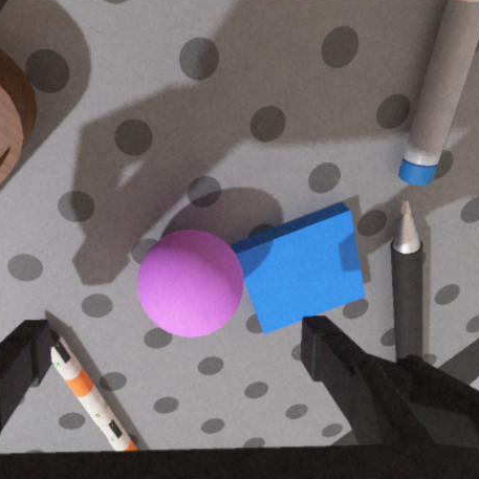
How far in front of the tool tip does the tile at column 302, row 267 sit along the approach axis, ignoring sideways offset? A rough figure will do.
3 centimetres
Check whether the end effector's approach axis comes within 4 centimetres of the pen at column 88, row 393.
No
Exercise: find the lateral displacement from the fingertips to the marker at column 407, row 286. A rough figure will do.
Right by 11 centimetres
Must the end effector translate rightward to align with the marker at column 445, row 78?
Yes
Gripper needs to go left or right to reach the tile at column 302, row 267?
Right
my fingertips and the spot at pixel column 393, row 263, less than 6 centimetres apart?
No
